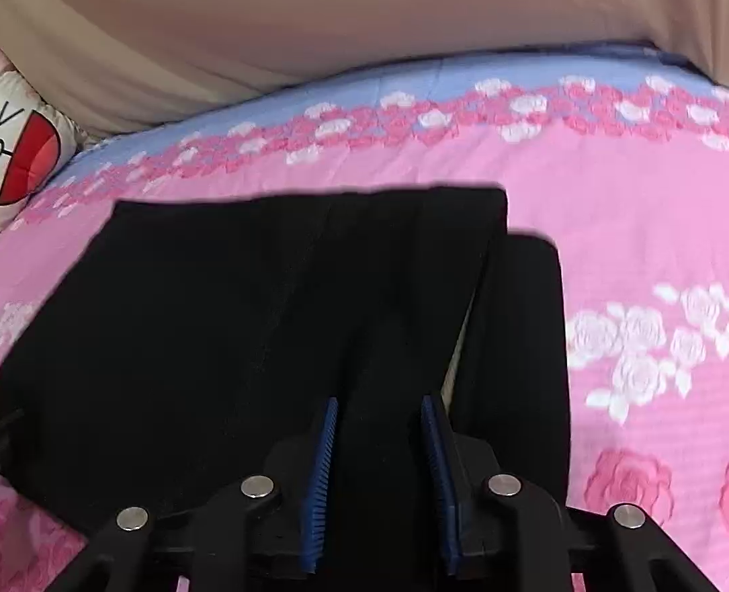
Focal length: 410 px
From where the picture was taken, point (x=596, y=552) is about 5.9 cm away.
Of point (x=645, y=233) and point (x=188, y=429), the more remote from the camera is point (x=645, y=233).
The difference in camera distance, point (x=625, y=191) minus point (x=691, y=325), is 7.7 cm.
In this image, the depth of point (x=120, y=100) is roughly 53.6 cm.
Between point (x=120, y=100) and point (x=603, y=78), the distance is 68.2 cm.
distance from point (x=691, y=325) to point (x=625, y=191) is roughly 11.4 cm
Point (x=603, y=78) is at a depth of 34.1 cm.
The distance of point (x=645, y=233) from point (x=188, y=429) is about 25.2 cm.
